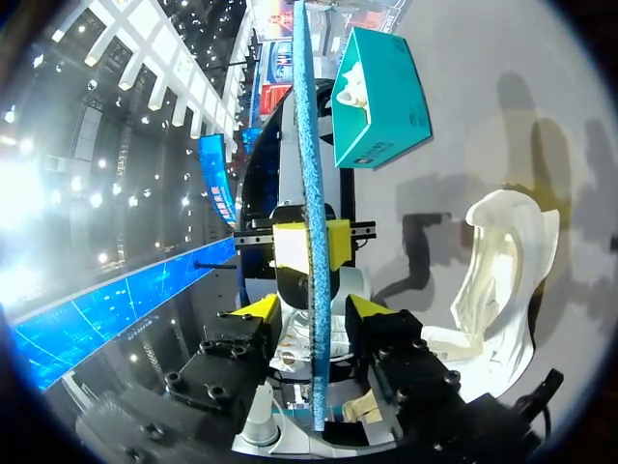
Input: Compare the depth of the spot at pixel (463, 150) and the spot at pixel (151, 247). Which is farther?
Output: The spot at pixel (151, 247).
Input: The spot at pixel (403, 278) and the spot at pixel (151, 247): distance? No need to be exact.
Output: 21 feet.
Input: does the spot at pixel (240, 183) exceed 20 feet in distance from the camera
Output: No.
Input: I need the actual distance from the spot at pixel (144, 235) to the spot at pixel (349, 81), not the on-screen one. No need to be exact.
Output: 21 feet.
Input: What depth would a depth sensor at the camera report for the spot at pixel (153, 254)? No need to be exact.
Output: 15 feet.
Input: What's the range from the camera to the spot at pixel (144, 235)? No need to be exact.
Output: 14 feet.
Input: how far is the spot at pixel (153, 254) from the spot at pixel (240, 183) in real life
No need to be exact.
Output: 15 feet.
